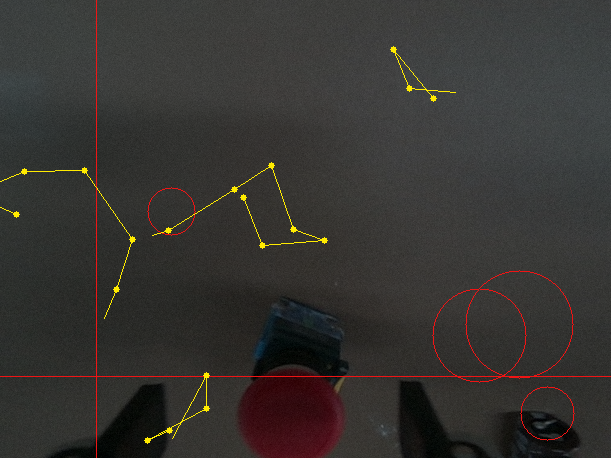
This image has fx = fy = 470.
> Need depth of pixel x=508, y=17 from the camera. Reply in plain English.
The distance from the camera to pixel x=508, y=17 comes out to 20 centimeters.
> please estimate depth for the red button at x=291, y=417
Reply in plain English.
The distance between the lens and the red button at x=291, y=417 is 17 centimeters.
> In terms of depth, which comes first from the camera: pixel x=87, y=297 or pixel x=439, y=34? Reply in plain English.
Comparing pixel x=87, y=297 and pixel x=439, y=34, the smaller distance from the camera belongs to pixel x=439, y=34.
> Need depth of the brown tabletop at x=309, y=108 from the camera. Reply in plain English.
The brown tabletop at x=309, y=108 appears at a camera distance of 22 centimeters.
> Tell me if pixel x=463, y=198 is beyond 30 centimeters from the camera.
no
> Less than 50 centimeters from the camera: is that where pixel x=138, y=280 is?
yes
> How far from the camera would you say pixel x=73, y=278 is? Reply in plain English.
In camera coordinates, pixel x=73, y=278 has a depth of 24 centimeters.
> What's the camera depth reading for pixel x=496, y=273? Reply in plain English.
The camera sees pixel x=496, y=273 at a depth of 23 centimeters.
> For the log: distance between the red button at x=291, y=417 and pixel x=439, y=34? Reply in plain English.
The 3D distance between the red button at x=291, y=417 and pixel x=439, y=34 comes to 17 centimeters.
